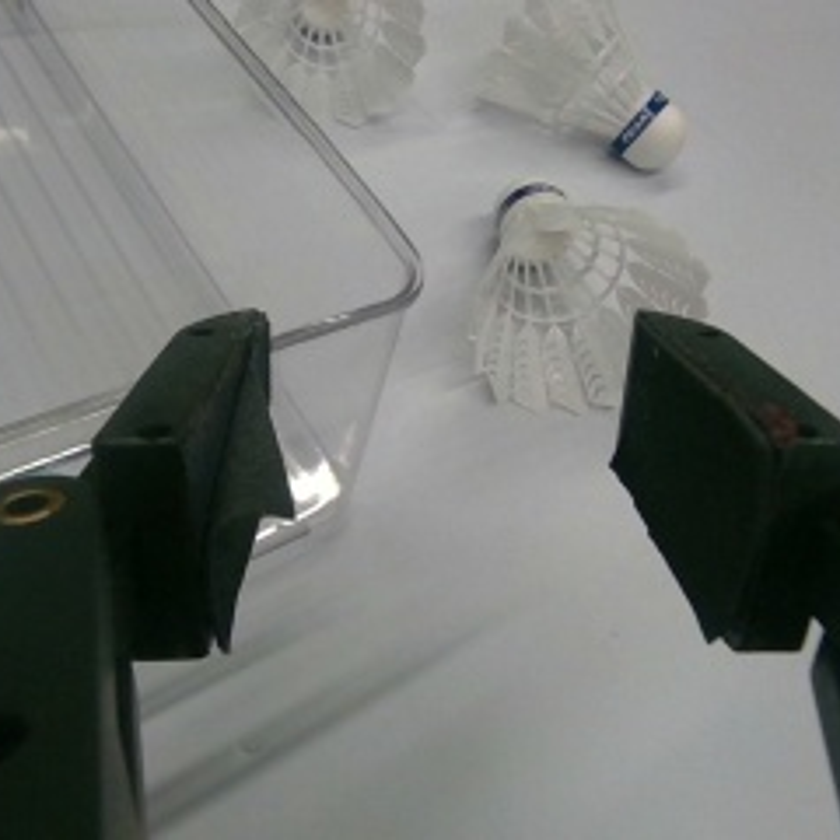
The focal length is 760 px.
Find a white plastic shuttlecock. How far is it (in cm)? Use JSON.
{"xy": [593, 264], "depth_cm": 22.9}
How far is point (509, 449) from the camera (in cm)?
21.2
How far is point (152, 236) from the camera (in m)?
0.229
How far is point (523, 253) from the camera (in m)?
0.243
